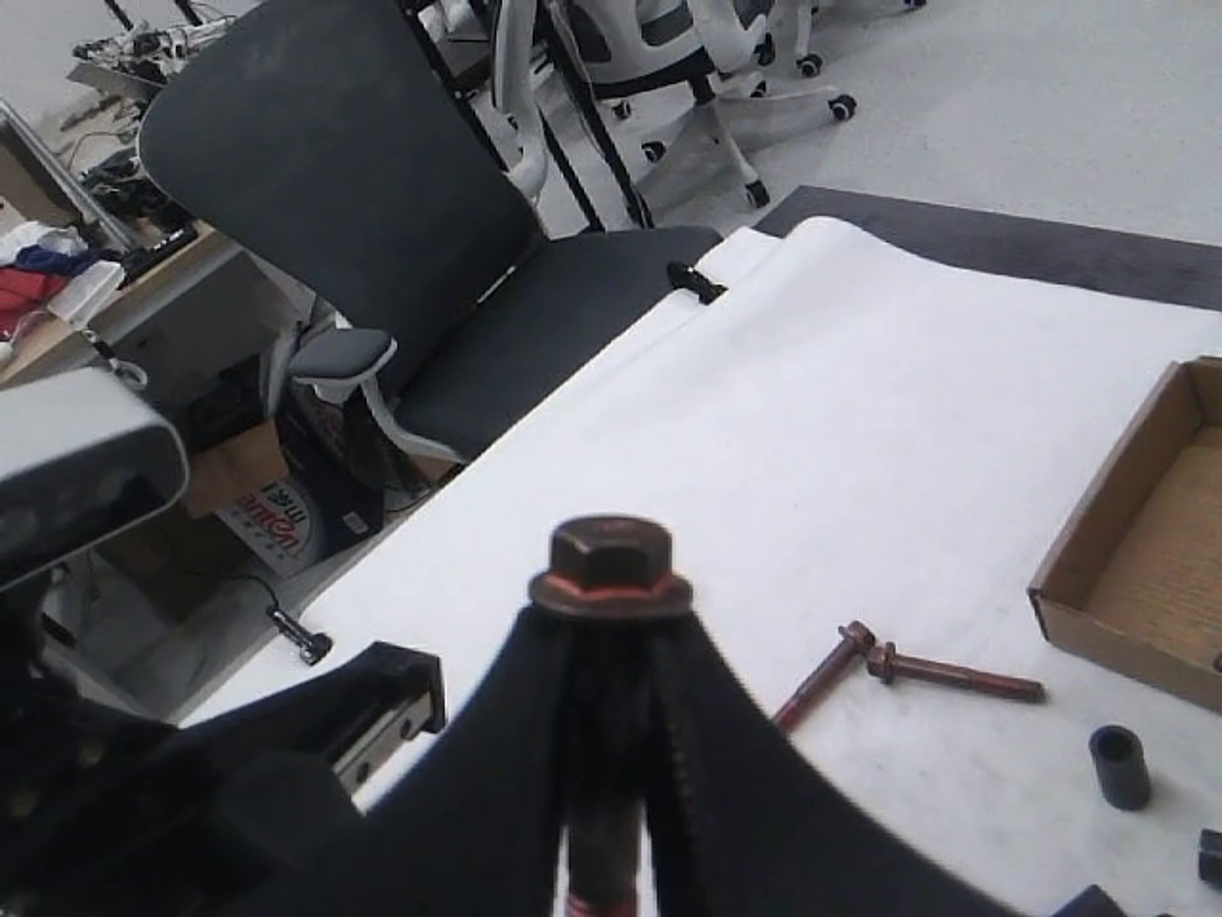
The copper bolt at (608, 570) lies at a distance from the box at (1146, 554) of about 40.8 cm.
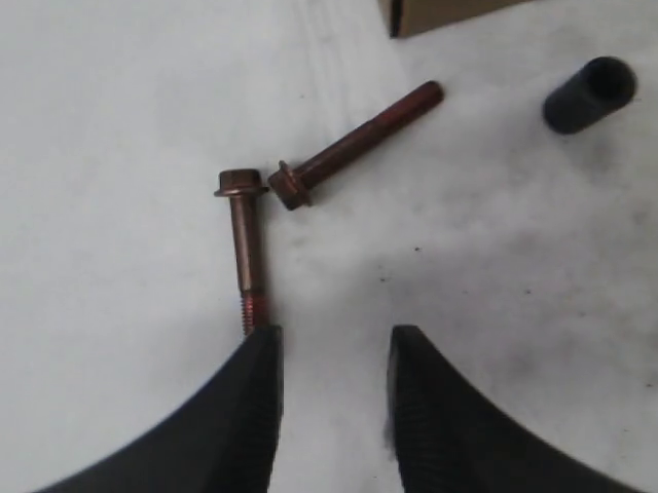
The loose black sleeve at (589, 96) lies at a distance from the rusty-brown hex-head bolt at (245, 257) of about 12.7 cm.
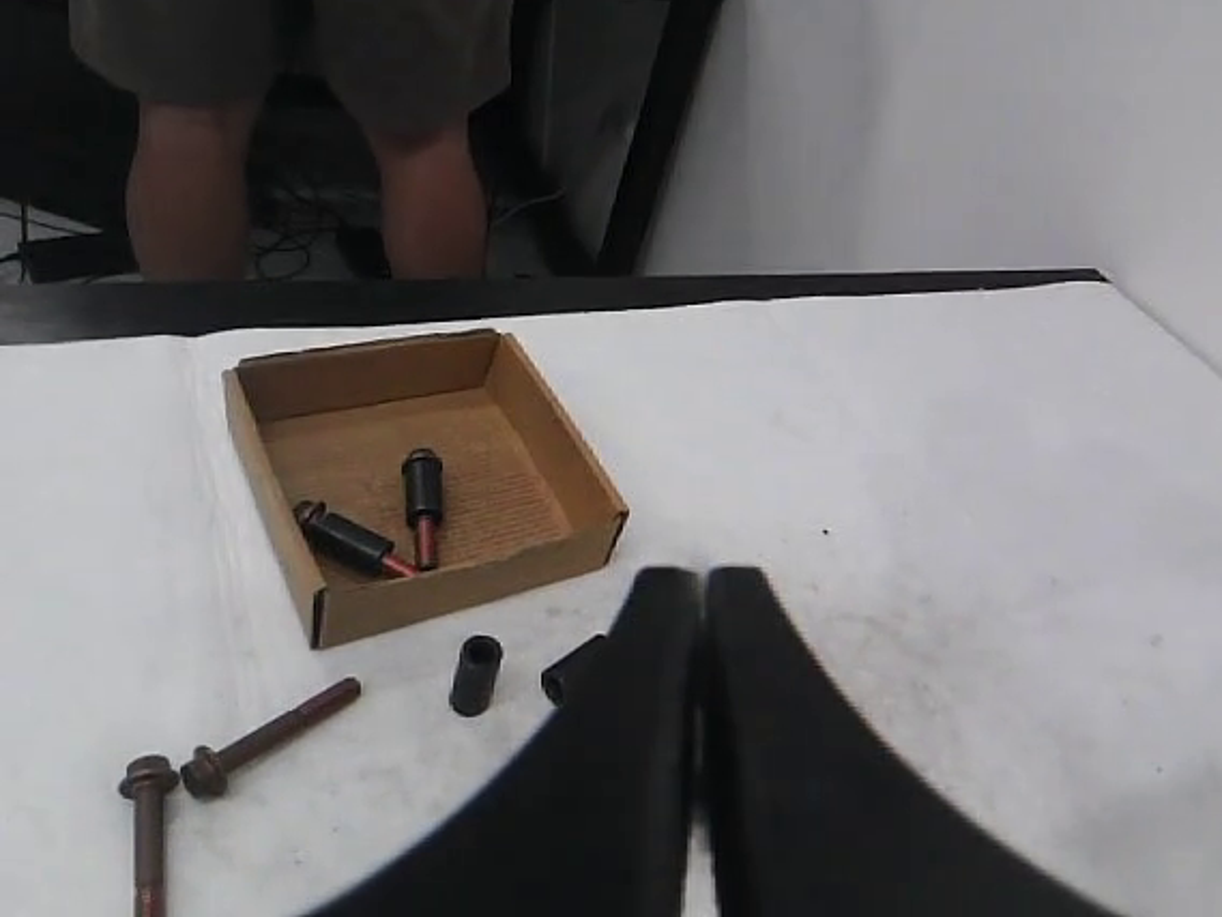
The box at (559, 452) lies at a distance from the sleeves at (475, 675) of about 15.0 cm.
